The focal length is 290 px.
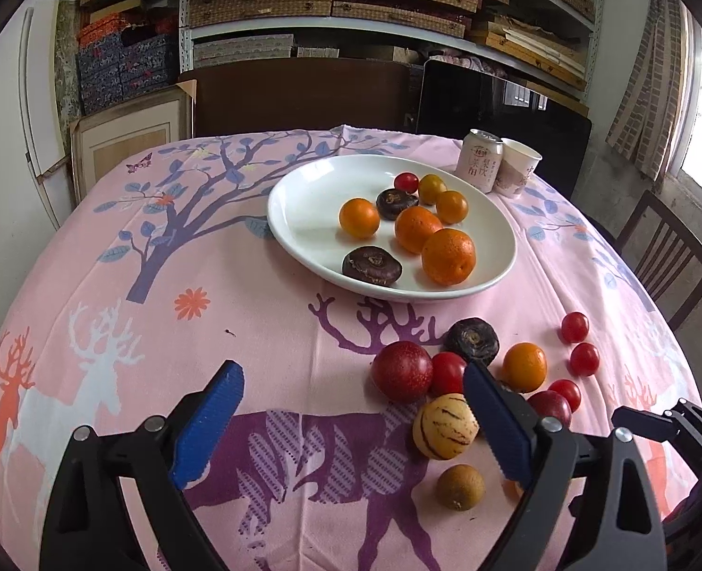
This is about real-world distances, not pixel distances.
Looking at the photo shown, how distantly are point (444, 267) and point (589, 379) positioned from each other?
6.99 inches

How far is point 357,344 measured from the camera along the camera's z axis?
0.20 metres

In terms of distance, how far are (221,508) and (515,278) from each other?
12.68 inches

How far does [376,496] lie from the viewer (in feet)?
0.44

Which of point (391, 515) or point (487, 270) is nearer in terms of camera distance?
point (391, 515)

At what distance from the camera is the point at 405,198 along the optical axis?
30.2cm

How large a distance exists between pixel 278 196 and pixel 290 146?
22.2 cm

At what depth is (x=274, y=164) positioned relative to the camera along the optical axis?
1.332 feet

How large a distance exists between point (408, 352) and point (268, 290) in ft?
0.41

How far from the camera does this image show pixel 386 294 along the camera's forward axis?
19.5 cm

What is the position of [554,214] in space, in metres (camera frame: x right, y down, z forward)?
(0.333, -0.116, 0.381)

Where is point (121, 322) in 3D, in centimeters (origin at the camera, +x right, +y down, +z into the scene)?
(-19.4, 3.1, 18.8)

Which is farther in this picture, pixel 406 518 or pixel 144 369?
pixel 144 369

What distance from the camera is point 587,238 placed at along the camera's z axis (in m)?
0.33

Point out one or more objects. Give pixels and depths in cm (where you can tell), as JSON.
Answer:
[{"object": "red plum", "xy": [402, 372], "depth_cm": 15.4}, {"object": "paper cup", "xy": [516, 168], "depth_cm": 36.8}, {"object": "wooden chair", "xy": [663, 263]}, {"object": "white plate", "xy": [304, 202], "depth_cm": 30.5}, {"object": "striped yellow fruit", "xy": [444, 427], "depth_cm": 13.4}, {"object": "drink can", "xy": [478, 161], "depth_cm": 36.7}]

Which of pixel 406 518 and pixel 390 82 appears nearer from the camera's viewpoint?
pixel 406 518

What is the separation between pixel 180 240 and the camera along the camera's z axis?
0.27m

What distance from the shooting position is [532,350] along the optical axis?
174mm
